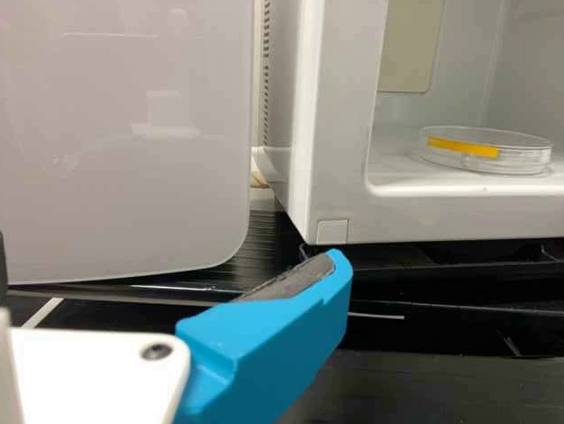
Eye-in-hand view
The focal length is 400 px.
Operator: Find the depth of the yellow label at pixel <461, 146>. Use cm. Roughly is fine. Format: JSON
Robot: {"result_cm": 29}
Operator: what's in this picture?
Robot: a blue gripper finger is in front of an open white appliance that looks like a microwave, with a clear round dish inside.
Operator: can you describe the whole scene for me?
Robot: a white, microwave-like appliance stands on a dark surface with a clear round dish with a strip of coloured tape inside it. a large pale panel with a rounded corner fills the left side. a gripper finger and a white part with a screw are in the foreground at the bottom.
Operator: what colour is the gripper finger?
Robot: bright blue with a grey pad
